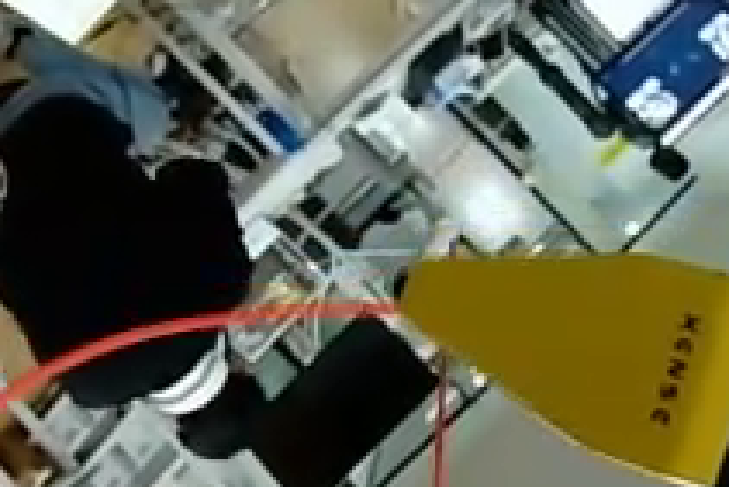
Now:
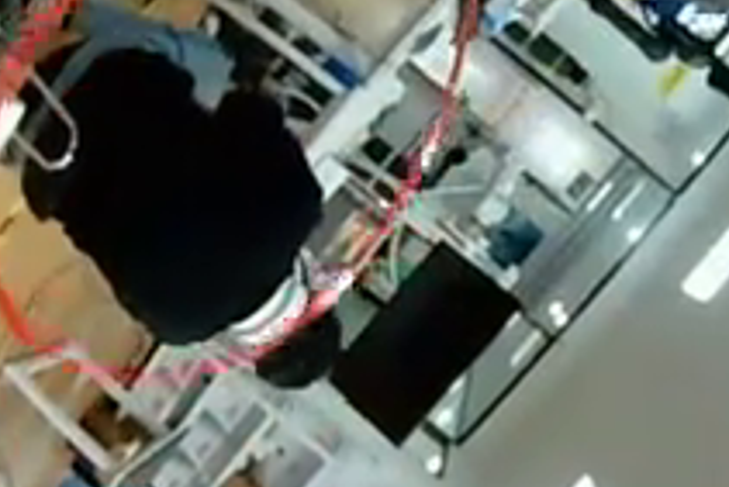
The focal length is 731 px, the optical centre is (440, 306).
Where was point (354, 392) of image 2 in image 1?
[269, 456]
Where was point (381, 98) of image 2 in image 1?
[319, 161]
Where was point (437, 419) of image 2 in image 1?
[348, 476]
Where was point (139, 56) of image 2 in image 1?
[81, 105]
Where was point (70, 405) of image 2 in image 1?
out of view
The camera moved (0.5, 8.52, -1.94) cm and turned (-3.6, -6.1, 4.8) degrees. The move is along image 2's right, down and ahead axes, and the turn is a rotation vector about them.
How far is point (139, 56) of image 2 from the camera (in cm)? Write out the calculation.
In image 1: (81, 105)
Lens distortion: too large to triangulate
Depth by eye ≈ 126.4 cm
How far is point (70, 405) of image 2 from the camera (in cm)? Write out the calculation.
In image 1: out of view, so can't triangulate
Depth by eye ≈ 385.9 cm
